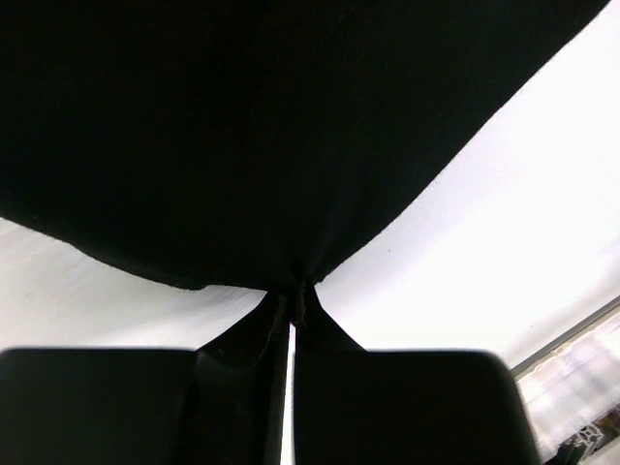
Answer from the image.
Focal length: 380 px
Distance of the spot at (x=371, y=411) from the lens? Answer: approximately 3 centimeters
How much distance separates the camera from the spot at (x=411, y=18)? Answer: approximately 11 centimeters
The spot at (x=302, y=271) is how far from the camera? Answer: approximately 15 centimeters
How far from the camera would you say the spot at (x=156, y=82) is? Answer: approximately 9 centimeters
Tell me how far into the scene the spot at (x=51, y=62) sits, measured from the camera. Answer: approximately 8 centimeters
Guess how far the spot at (x=260, y=22) is from the lens. Answer: approximately 10 centimeters
What's the distance to the spot at (x=86, y=241) from the camera position? Answer: approximately 11 centimeters
Now find how far the spot at (x=260, y=22) is from the spot at (x=51, y=62). Answer: approximately 5 centimeters
